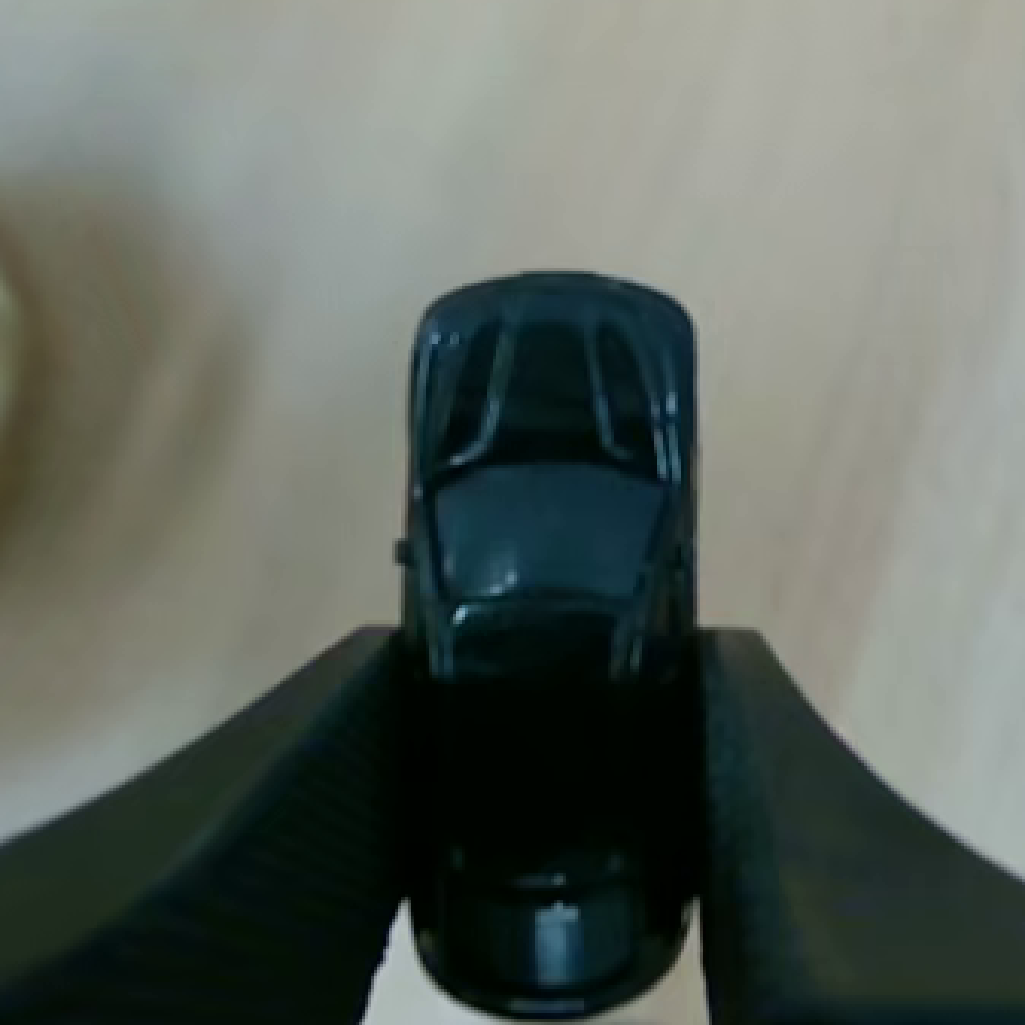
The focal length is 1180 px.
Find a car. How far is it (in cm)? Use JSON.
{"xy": [548, 497], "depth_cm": 10.4}
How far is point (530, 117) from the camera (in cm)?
26.1
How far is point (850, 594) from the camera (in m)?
0.238
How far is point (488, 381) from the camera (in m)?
0.105
